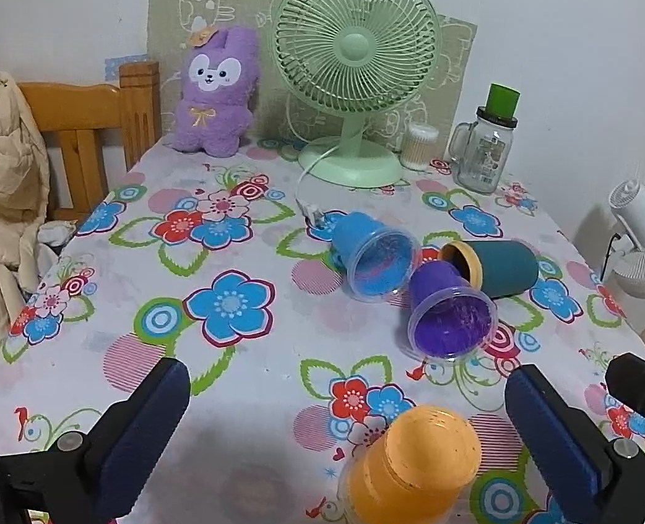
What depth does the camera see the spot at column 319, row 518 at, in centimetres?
Approx. 20.6 cm.
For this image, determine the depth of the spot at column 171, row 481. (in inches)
Approx. 8.3 in.
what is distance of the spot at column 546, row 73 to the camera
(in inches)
Approx. 24.0 in.
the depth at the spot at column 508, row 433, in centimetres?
Approx. 26.4 cm.
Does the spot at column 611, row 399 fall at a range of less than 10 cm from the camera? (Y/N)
N.
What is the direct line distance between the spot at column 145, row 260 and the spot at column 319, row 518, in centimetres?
Approx. 30.7 cm.
